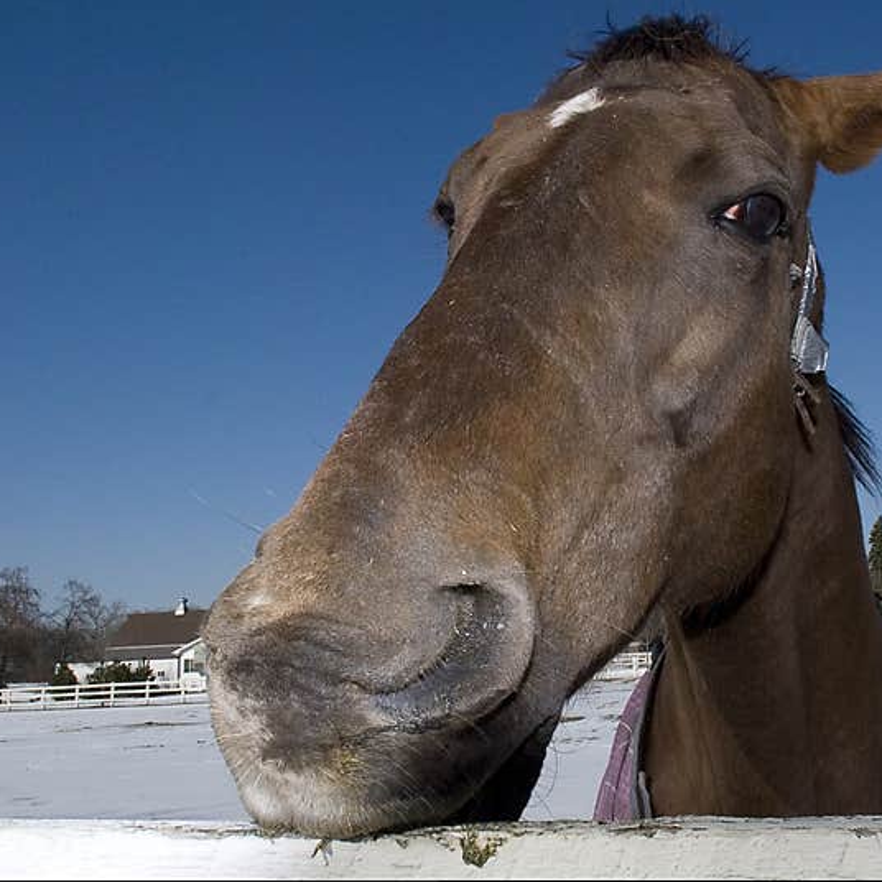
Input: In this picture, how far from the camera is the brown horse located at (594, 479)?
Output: about 890 mm
